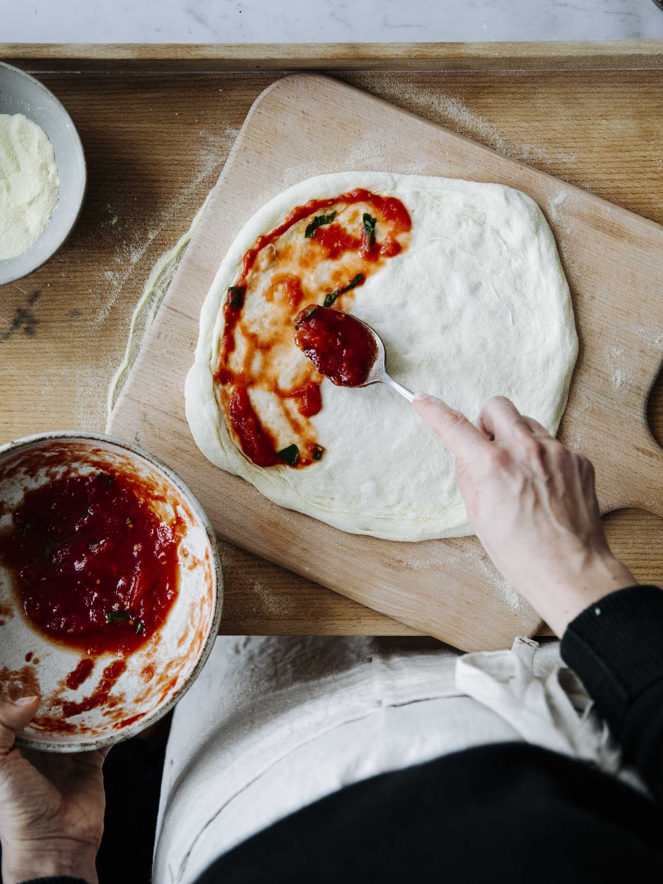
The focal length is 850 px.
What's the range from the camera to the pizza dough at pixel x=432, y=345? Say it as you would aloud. Fifty-eight centimetres
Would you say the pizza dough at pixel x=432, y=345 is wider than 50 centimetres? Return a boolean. False
